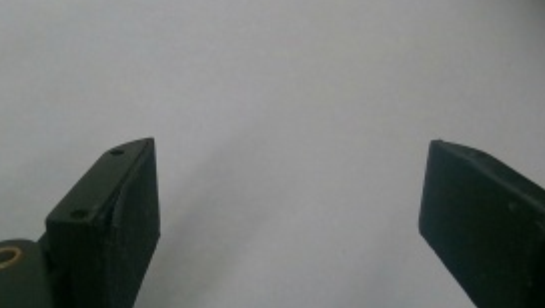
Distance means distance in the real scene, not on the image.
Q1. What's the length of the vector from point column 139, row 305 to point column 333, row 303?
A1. Best guess: 6.6 cm.

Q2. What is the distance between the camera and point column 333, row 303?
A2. Point column 333, row 303 sits about 15.0 cm away.

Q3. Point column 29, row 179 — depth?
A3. Roughly 13.1 cm.

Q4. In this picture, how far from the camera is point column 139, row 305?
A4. That's 12.6 cm.

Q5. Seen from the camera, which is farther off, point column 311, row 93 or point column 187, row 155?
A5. point column 311, row 93

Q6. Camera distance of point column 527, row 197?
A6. The depth is 7.8 cm.

